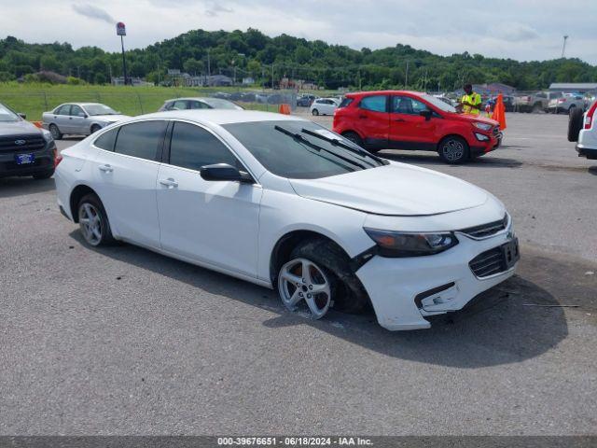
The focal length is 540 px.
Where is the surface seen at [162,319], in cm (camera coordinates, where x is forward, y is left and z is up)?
(428, 107, -75)

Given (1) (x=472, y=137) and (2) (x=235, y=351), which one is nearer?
(2) (x=235, y=351)

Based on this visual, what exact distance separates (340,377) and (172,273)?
242cm

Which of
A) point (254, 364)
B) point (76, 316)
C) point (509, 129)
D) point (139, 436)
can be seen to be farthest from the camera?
point (509, 129)

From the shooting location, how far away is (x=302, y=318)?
4250 millimetres

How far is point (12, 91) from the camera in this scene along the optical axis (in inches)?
1938

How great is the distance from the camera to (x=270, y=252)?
14.1 ft

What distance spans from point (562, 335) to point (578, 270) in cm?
164

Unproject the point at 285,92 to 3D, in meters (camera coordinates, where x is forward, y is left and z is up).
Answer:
(51.88, 1.20, 12.50)

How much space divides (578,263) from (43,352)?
496cm

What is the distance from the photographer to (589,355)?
3676 millimetres

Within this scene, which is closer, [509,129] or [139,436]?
[139,436]

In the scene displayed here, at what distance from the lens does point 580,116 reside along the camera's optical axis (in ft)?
37.6

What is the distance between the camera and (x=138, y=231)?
17.7ft

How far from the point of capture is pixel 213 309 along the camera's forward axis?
445 centimetres

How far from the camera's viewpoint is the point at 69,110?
20406 mm

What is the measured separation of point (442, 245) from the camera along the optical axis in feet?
12.1

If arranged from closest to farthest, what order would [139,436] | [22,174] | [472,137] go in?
[139,436] < [22,174] < [472,137]

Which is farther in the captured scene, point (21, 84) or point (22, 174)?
point (21, 84)

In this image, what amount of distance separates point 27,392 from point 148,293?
1.62 meters

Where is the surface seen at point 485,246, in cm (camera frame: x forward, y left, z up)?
(385, -132, -16)

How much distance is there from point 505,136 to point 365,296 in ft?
58.7

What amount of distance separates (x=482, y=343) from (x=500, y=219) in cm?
95
